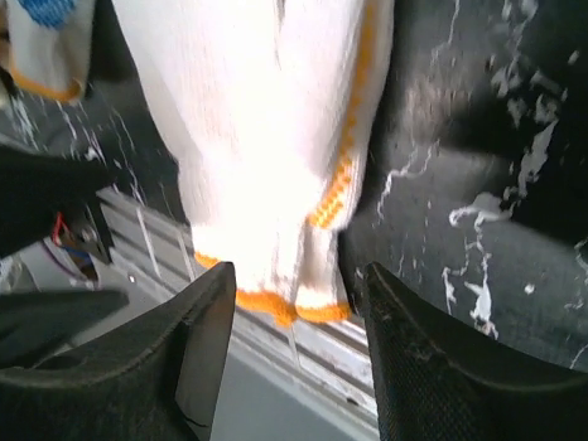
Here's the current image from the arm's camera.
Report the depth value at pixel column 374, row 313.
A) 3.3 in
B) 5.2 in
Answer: B
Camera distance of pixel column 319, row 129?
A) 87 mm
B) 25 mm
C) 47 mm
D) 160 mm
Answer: D
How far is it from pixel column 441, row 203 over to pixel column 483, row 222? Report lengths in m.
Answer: 0.015 m.
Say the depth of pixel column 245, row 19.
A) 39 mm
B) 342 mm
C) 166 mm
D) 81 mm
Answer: C
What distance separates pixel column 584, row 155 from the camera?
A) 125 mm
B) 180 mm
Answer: A
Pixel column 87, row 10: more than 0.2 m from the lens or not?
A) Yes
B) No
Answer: A
